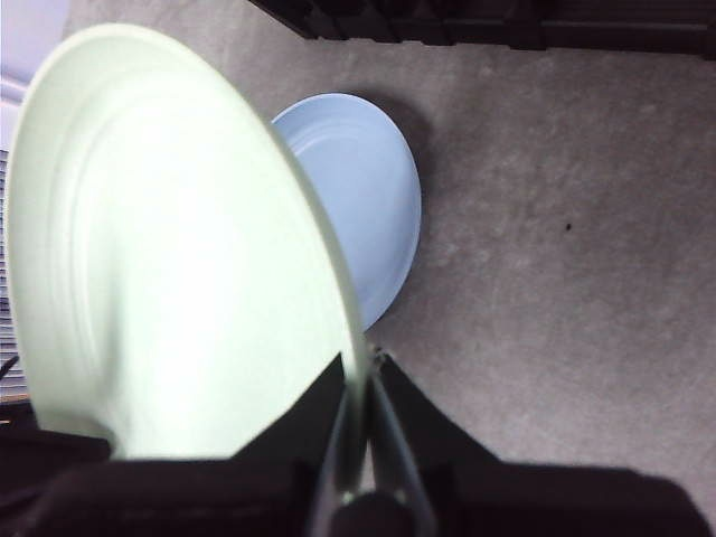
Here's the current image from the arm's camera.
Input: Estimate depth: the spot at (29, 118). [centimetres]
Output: 19.3 cm
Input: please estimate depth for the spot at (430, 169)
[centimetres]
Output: 36.4 cm
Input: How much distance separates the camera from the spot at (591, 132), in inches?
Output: 11.9 in
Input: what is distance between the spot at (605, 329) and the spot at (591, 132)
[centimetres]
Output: 11.6 cm
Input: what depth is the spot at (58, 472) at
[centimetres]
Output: 22.1 cm
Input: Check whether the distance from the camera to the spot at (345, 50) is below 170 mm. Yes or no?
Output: no
